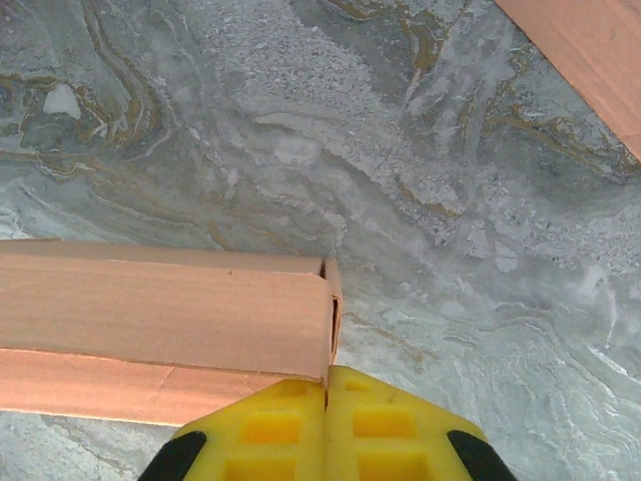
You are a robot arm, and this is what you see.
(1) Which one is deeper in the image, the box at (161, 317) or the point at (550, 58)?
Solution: point at (550, 58)
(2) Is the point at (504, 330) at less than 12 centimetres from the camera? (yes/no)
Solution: No
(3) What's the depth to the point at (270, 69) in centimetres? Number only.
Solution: 20.8
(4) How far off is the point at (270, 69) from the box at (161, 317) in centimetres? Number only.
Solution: 15.5
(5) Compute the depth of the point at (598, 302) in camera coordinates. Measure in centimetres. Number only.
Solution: 20.4
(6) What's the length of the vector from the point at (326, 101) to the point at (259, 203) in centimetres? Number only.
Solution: 6.5
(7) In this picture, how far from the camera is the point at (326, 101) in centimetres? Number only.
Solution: 20.7
